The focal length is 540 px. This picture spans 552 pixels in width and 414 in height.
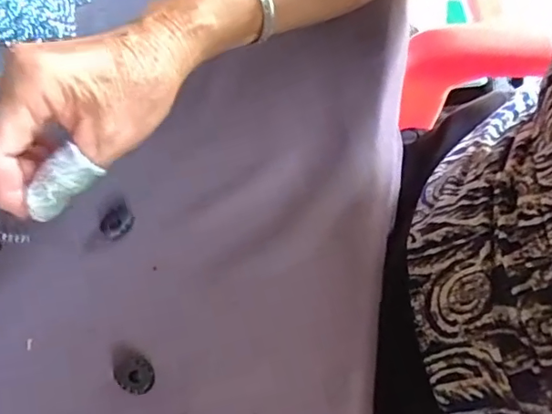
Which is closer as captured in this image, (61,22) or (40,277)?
(40,277)

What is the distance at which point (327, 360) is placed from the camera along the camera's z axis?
30.4 centimetres

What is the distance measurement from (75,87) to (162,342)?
0.147 metres

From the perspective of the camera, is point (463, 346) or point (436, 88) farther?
point (436, 88)

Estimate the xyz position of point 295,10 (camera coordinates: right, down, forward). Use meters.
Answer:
(0.013, -0.127, 0.347)

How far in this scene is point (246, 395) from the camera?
295 millimetres

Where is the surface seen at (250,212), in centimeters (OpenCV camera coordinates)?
(-1.6, 0.4, 34.0)

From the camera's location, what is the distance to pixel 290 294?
31.5 centimetres

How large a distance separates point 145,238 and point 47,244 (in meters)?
0.063

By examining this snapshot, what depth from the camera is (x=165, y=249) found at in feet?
1.096

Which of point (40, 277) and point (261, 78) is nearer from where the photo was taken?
point (40, 277)

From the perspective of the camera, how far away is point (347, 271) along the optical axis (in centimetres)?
31.7

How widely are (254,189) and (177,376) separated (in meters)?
0.124

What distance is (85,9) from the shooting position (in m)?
0.429

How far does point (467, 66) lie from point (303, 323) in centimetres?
26.3

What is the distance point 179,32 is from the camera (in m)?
0.299

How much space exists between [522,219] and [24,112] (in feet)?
0.845

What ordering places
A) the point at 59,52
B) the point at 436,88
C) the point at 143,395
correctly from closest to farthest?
the point at 59,52 < the point at 143,395 < the point at 436,88

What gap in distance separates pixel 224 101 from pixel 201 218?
9.3 cm

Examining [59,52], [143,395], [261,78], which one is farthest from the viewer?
[261,78]

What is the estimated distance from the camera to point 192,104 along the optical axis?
371 mm

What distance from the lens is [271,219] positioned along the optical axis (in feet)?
1.104

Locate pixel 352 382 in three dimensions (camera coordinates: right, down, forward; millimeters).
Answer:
(43, 98, 301)
